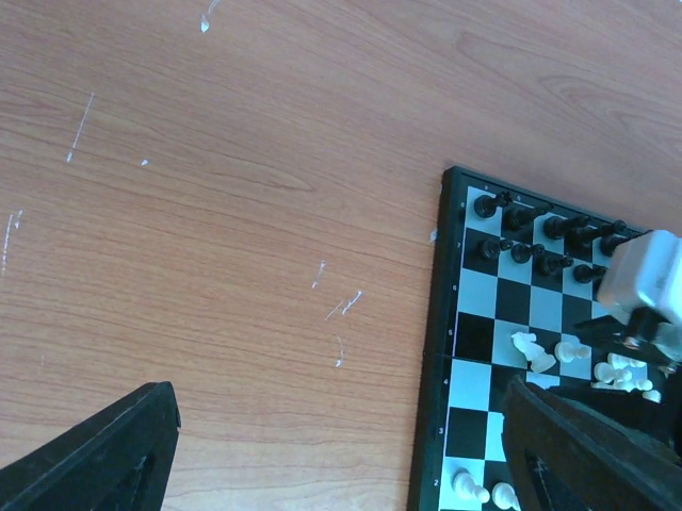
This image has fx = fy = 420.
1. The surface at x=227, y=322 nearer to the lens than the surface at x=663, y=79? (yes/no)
Yes.
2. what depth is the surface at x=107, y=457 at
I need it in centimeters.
6.8
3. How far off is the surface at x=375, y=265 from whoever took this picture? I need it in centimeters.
29.5
